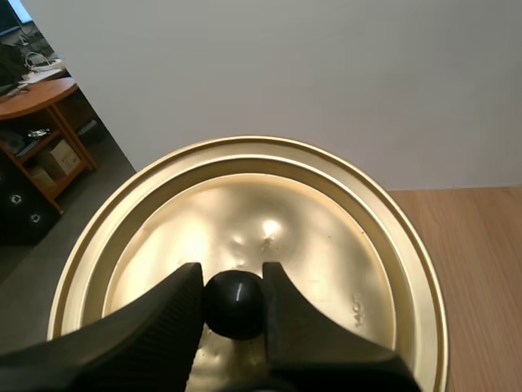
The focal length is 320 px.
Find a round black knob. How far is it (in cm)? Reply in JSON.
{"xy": [232, 294], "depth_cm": 11.3}
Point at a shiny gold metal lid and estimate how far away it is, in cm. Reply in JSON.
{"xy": [238, 203], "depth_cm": 15.4}
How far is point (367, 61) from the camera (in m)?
0.419
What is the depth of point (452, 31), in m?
0.376
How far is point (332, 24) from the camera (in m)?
0.395
